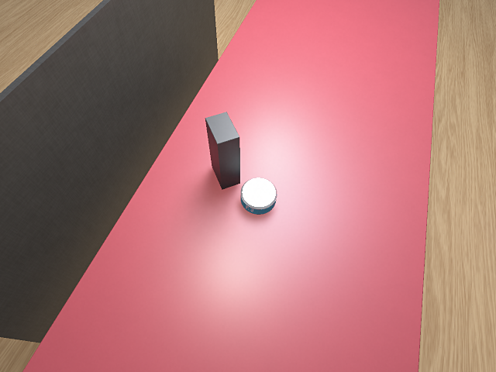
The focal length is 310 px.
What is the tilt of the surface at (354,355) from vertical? 90 deg
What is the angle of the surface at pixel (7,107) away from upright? 0 deg
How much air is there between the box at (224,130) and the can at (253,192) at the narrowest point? 1.9 centimetres
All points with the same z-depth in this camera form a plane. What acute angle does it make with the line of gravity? 59 deg
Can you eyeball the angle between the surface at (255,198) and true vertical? 90 deg
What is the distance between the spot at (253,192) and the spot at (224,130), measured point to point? 16.7 centimetres
